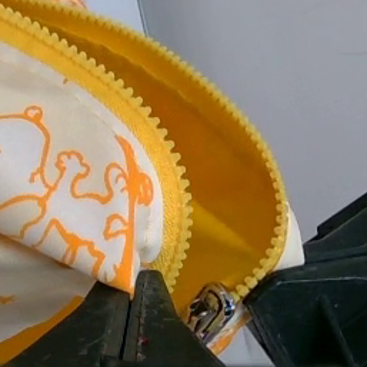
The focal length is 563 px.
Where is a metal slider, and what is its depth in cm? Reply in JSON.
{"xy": [212, 310], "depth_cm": 16.2}
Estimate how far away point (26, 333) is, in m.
0.142
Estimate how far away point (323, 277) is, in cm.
18.3
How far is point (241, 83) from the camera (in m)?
0.707
